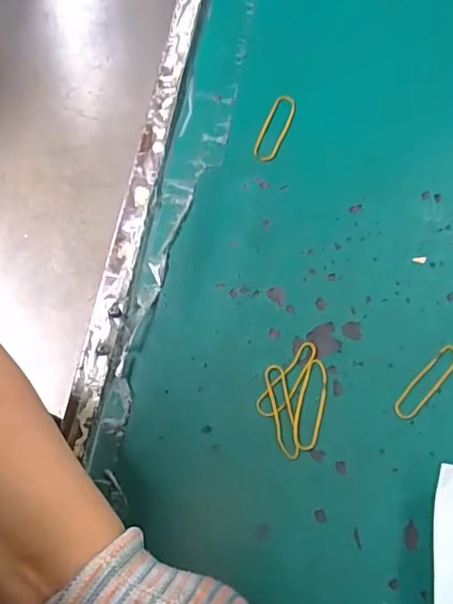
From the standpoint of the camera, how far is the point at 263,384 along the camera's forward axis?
335 mm

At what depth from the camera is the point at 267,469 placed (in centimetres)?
31.8

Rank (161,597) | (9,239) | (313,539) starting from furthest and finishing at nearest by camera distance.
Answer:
1. (9,239)
2. (313,539)
3. (161,597)

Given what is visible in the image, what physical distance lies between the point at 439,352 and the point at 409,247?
76mm

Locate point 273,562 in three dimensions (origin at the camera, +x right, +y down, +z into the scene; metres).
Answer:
(0.028, 0.153, 0.299)

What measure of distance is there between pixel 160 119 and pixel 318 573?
1.071 ft

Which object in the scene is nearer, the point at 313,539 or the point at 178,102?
the point at 313,539

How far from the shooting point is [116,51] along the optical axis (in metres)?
1.407

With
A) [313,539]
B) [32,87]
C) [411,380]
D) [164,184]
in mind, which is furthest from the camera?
[32,87]

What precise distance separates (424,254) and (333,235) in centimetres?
6.3

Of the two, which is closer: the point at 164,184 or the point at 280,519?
the point at 280,519

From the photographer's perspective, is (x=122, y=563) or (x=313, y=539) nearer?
(x=122, y=563)

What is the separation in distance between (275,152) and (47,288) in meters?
0.889

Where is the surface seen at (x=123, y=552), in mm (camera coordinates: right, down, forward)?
(-41, 101, 203)

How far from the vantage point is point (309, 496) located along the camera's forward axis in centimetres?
31.1

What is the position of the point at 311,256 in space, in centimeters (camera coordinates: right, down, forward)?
(5.8, -3.1, 36.8)

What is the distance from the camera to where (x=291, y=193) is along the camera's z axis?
38.7 cm

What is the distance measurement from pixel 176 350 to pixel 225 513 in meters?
0.106

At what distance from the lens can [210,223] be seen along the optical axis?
1.225 ft

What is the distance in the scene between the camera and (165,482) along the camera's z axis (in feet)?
1.029

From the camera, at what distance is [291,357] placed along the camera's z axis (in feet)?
1.119

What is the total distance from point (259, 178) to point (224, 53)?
11.1cm

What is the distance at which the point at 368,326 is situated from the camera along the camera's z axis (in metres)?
0.352
